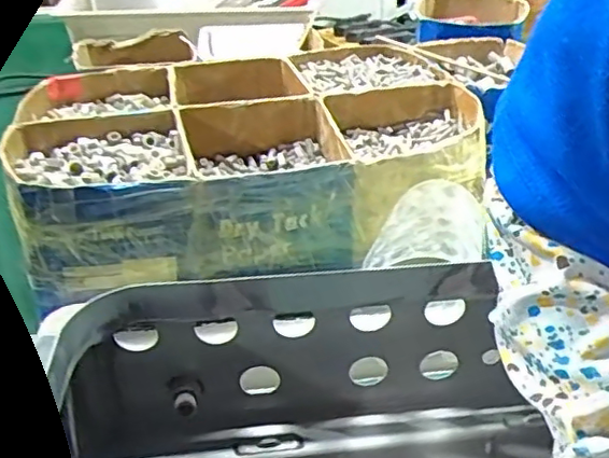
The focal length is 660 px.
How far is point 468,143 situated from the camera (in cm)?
50.4

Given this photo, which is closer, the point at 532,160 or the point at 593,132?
the point at 593,132

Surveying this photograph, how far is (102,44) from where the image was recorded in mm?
769

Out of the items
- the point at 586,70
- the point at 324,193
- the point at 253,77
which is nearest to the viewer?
the point at 586,70

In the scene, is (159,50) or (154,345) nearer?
(154,345)

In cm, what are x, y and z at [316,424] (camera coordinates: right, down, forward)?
(0.8, 12.7, 43.2)

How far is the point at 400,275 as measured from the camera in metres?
0.362

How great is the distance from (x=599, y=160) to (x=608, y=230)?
30 mm

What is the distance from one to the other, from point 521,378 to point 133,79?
1.615ft

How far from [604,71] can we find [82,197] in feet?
1.103

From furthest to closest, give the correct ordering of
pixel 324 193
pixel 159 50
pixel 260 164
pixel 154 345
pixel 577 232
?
1. pixel 159 50
2. pixel 260 164
3. pixel 324 193
4. pixel 154 345
5. pixel 577 232

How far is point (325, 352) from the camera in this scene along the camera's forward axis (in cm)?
41.9

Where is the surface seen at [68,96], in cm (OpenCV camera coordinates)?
(-22.8, -12.8, 64.2)

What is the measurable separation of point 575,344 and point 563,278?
28 millimetres

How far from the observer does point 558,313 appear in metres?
0.282

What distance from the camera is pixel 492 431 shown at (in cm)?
42.5

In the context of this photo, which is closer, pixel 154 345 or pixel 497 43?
pixel 154 345

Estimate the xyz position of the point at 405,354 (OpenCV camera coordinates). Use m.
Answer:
(0.065, 0.081, 0.427)

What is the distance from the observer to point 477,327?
41.7cm

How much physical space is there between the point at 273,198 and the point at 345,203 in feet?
0.185

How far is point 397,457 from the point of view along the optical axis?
413mm

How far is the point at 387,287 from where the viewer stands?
365 millimetres

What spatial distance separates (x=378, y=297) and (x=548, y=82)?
6.16 inches
